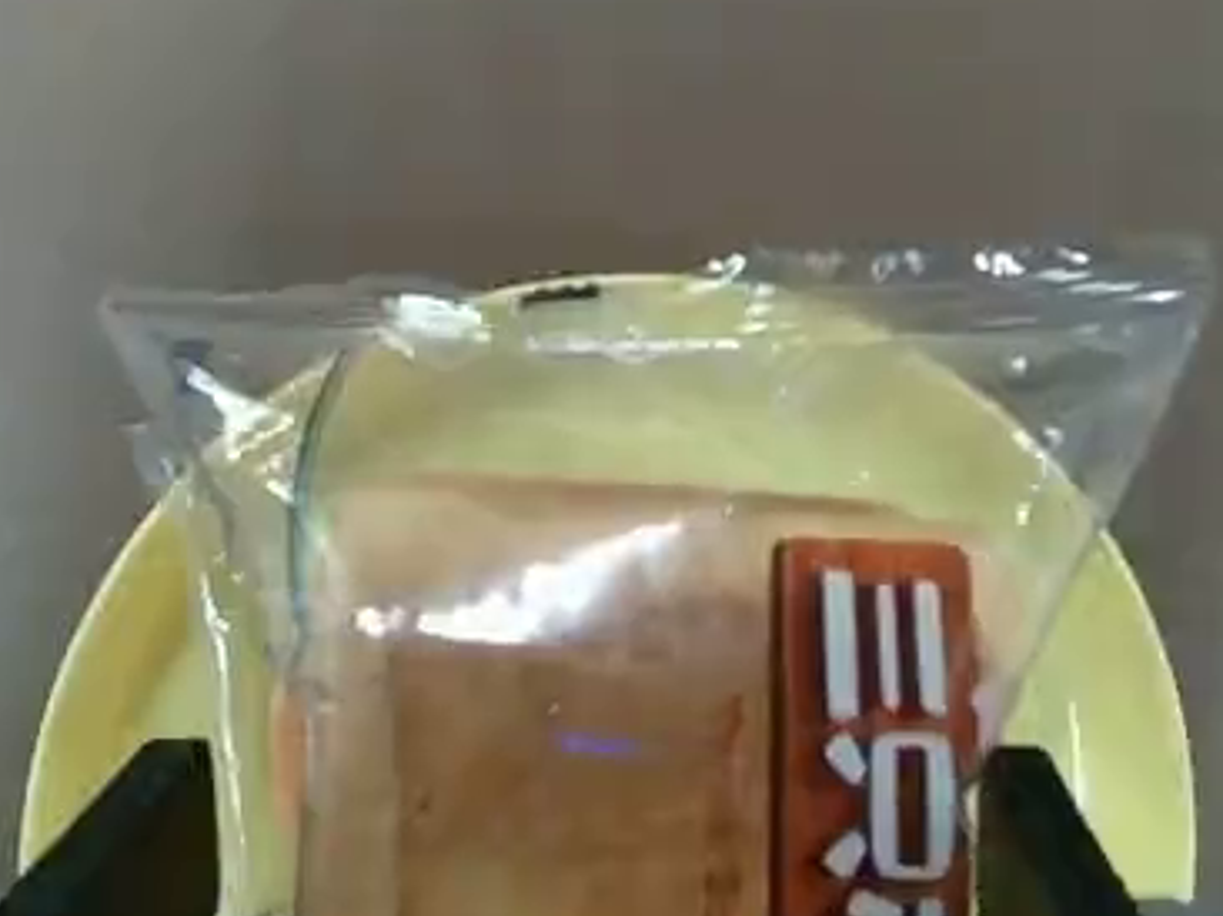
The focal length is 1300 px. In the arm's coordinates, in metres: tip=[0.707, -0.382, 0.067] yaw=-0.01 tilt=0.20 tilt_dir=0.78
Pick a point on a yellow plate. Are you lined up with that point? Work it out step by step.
Yellow plate: at (138, 673)
Where the gripper would land: (605, 763)
Error right in the picture ≈ -0.069 m
Error up in the picture ≈ -0.001 m
Picture right, in the arm's axes = (cos(yaw), sin(yaw)) = (cos(-0.01), sin(-0.01)) = (1.000, -0.010)
Picture up, in the arm's axes = (-sin(yaw), cos(yaw)) = (0.010, 1.000)
Move = error right * picture right + error up * picture up = -0.069 * (1.000, -0.010) + (-0.001) * (0.010, 1.000) = (-0.069, 0.000) m
Goal = tip + move = (0.707, -0.382) + (-0.069, 0.000) = (0.638, -0.382) m
Distance to move = sqrt((-0.069)^2 + 0.000^2) = 0.069 m
Lined up (within 0.02 m)? 0.069 >= 0.02, so no
